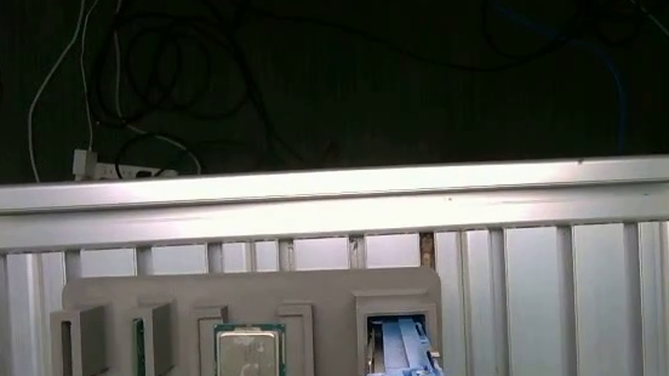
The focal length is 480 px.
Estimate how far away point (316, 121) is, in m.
1.10
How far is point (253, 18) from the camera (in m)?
1.09
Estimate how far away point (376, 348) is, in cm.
20.3
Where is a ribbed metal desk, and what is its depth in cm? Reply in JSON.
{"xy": [598, 301], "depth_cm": 27.8}
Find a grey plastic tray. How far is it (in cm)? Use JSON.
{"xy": [319, 301], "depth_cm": 26.2}
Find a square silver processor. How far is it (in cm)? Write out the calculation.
Pixel: (249, 360)
Endpoints: (213, 360), (285, 360)
Span in the image = 285 - 213 = 72 px
Physical span ~ 3.7 cm
Distance from the camera = focal length * physical span / span in the image = 480 * 3.7 / 72 = 24.7 cm
